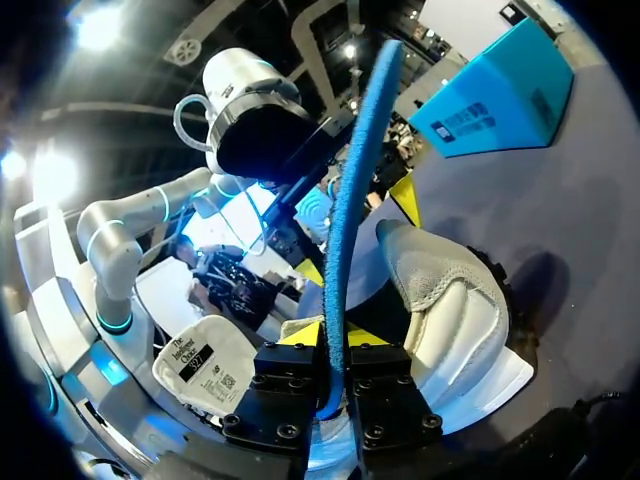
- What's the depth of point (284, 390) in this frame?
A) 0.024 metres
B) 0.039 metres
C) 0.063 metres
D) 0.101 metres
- C) 0.063 metres
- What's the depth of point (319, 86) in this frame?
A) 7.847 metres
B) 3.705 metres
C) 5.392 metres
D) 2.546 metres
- C) 5.392 metres
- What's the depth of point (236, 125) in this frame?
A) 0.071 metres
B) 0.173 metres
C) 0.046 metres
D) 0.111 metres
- D) 0.111 metres
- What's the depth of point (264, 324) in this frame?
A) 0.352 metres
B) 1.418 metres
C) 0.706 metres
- B) 1.418 metres
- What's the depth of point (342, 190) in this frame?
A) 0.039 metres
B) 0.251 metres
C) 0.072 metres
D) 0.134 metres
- C) 0.072 metres
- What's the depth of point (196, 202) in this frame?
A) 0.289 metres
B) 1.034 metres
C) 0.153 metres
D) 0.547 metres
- D) 0.547 metres
